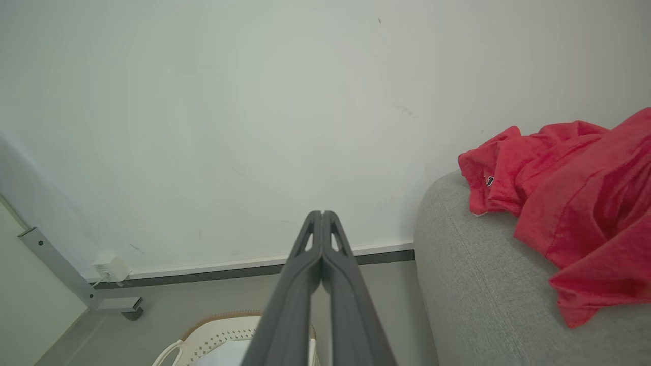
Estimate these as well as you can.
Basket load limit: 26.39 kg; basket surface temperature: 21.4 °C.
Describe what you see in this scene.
A red garment lies crumpled on a grey upholstered surface at the right, in front of a plain pale wall. A whitish basket sits on the grey floor, and a metal leg with a dark foot stands at the left near a white box by the wall. The gripper's dark fingers reach up from the bottom of the view.

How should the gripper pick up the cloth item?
Pinch a raised fold of the fabric and lift slowly so it doesn't snag or slip.

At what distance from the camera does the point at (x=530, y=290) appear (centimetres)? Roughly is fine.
22

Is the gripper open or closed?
The gripper looks closed, with its fingertips together.

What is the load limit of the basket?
The basket's load limit is 26.39 kg.

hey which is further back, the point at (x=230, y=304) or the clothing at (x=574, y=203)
point at (x=230, y=304)

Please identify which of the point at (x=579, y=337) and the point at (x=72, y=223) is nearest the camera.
point at (x=579, y=337)

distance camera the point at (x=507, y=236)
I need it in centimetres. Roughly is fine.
27

